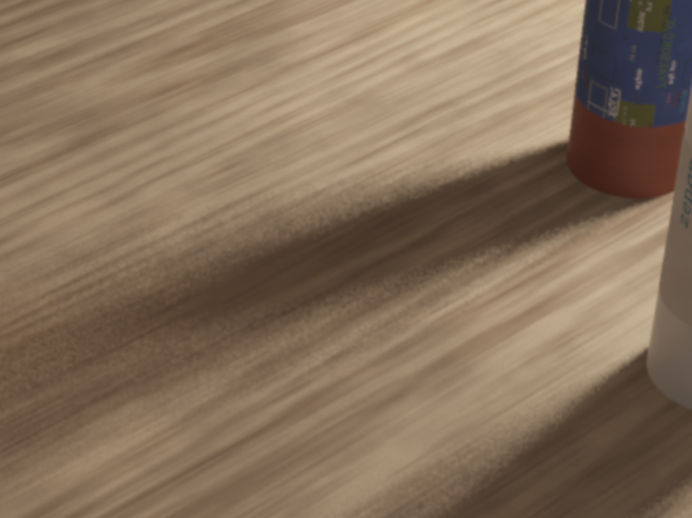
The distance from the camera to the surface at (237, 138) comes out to 937 mm.
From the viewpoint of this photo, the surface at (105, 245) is 861 mm away.
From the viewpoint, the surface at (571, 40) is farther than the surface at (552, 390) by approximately 238 mm.
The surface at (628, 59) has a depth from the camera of 863 mm.
